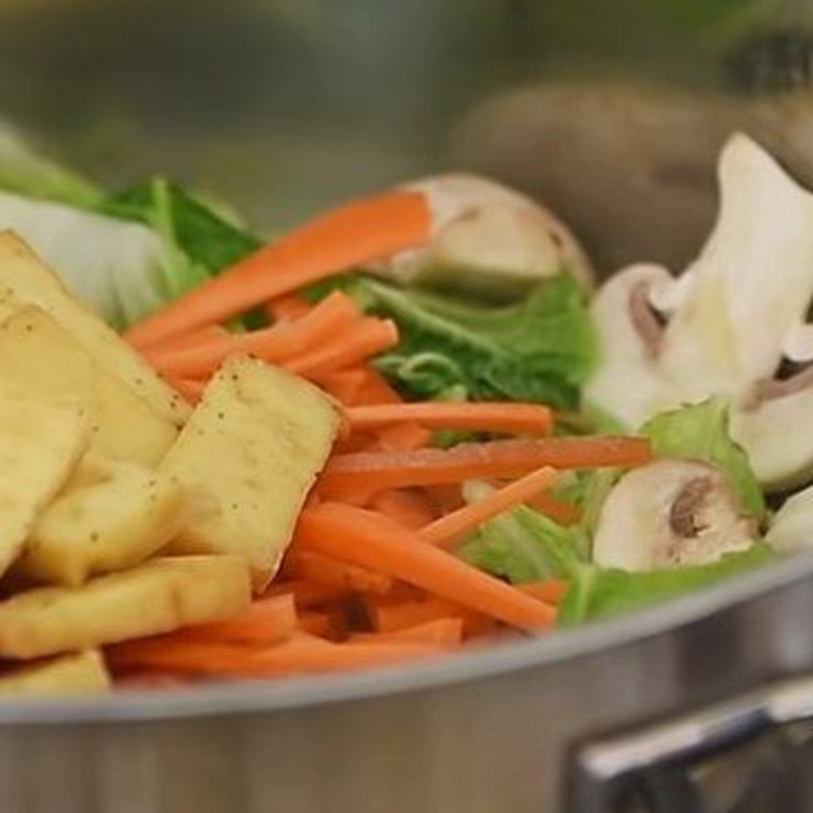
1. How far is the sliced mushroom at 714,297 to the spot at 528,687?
Somewhere around 193 mm.
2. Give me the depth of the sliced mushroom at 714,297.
782 mm.
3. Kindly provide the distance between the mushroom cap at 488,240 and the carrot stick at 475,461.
My estimate is 69 mm.
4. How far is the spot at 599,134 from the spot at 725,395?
62 mm or so.
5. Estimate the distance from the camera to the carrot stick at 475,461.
The depth is 743 mm.
